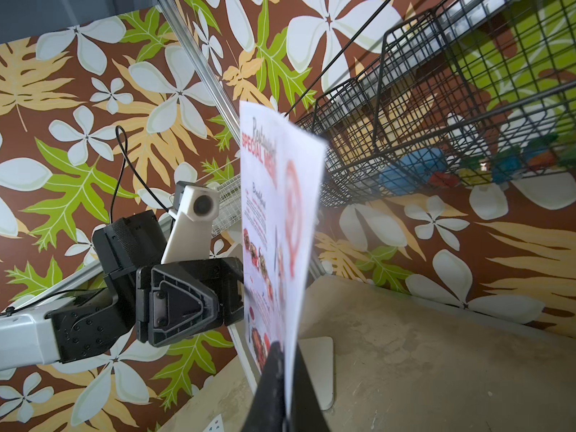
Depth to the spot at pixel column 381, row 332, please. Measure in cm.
48.2 cm.
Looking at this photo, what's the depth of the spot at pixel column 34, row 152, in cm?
It's roughly 56.7 cm from the lens.
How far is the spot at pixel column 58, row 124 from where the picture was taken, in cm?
About 59.1 cm.
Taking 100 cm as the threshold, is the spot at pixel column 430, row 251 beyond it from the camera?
no
